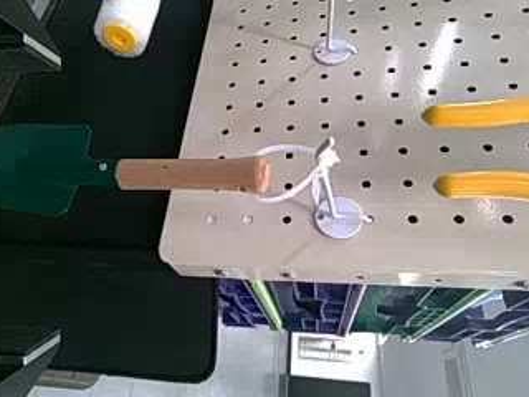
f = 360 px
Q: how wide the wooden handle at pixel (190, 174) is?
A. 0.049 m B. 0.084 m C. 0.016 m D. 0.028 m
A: C.
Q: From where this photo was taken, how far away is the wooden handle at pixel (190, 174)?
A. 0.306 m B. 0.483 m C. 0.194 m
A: C.
